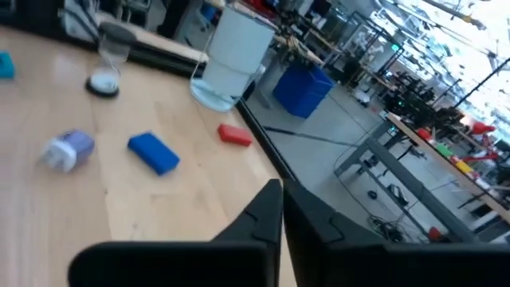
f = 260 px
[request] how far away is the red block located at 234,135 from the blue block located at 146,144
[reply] Looks like 17.8 cm.
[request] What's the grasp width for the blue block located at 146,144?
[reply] I'd estimate 3.5 cm.
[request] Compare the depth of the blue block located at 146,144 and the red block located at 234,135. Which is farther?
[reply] The farther one is the red block.
